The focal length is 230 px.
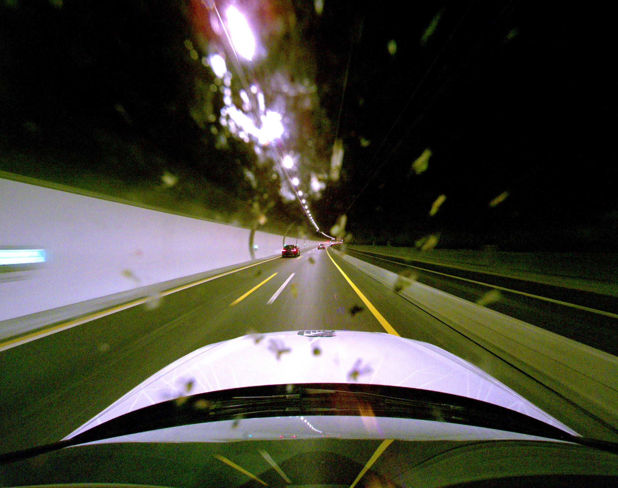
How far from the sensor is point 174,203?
34.4 ft

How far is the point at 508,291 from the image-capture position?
693 centimetres

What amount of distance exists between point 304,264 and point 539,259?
12.8 meters

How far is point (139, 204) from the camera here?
8.66 metres

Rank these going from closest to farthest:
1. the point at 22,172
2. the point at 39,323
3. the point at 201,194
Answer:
the point at 39,323
the point at 22,172
the point at 201,194

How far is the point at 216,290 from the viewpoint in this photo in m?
7.89

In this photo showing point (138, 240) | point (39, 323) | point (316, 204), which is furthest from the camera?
point (316, 204)

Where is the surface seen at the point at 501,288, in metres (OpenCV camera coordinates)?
(5.93, 1.44, 7.31)

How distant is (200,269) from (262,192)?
8.52m

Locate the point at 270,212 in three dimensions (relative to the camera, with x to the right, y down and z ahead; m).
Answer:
(-4.77, -3.29, 26.00)

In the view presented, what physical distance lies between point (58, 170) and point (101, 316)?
3.89 meters

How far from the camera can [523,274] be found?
376 inches

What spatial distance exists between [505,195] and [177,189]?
15.7 meters

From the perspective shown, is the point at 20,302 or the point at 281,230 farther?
the point at 281,230

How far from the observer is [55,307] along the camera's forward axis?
5.85 m

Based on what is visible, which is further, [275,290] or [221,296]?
[275,290]

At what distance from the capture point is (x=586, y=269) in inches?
329

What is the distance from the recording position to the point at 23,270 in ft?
17.7

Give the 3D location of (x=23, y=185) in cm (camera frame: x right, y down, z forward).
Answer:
(-657, -128, 524)

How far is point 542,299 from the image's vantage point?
590cm

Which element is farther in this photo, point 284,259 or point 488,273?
point 284,259

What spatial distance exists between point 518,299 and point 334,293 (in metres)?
4.81

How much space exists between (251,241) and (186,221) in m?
12.0
